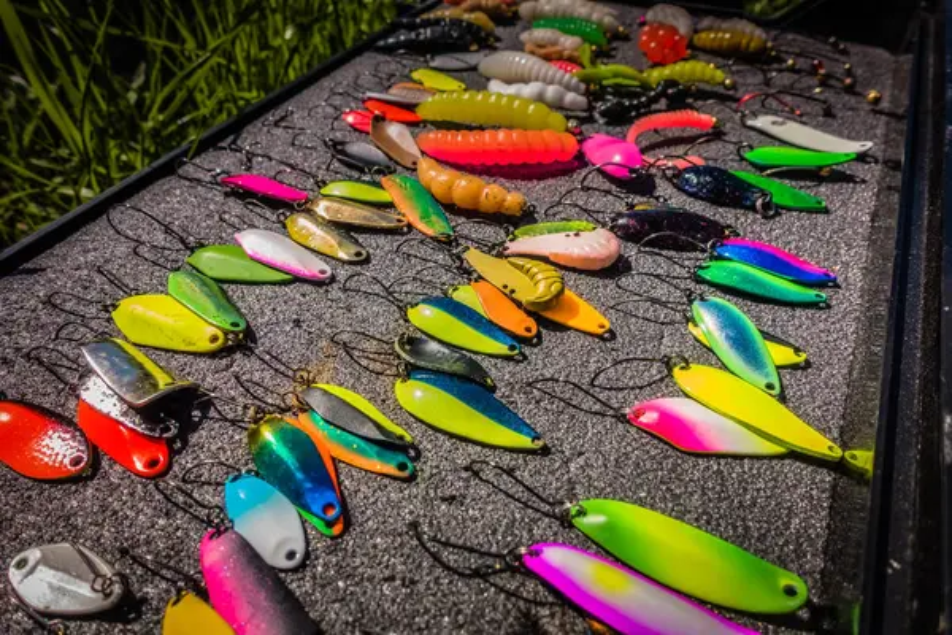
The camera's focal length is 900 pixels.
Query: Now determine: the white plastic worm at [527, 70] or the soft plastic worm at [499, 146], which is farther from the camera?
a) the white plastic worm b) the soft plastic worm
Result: a
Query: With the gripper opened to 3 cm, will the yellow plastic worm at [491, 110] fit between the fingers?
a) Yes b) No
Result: a
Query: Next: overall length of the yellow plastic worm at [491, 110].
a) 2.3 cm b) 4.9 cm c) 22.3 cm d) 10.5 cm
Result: b
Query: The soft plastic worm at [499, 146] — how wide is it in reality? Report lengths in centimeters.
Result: 1.0 cm.
